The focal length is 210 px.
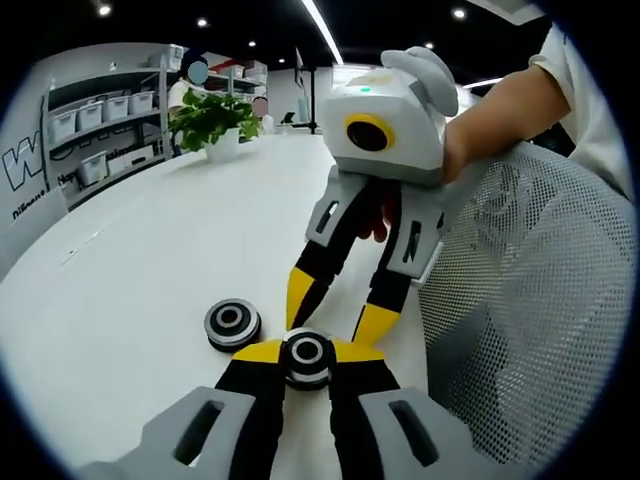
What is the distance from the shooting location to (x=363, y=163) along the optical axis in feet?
0.418

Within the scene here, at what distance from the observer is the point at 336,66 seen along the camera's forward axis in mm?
4178

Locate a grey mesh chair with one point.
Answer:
(530,301)

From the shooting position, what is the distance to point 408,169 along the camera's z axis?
11.2 centimetres

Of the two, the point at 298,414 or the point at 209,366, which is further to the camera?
the point at 209,366

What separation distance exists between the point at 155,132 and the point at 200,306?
3039mm

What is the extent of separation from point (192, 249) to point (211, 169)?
50.5 cm

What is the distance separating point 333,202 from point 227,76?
3.903 m

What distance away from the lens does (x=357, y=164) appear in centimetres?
13.2

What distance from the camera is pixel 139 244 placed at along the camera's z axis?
244mm

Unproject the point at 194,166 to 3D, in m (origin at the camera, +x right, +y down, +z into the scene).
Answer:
(-0.478, -0.311, 0.710)

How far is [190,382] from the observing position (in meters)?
0.105

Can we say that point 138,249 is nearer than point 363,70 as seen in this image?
Yes

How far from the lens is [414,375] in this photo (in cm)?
11.7

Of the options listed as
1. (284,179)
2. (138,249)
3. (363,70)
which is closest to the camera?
(138,249)

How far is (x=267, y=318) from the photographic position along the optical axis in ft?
0.532

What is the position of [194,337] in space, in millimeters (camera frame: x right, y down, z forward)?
(-96, 75, 139)

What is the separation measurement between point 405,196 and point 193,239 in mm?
263
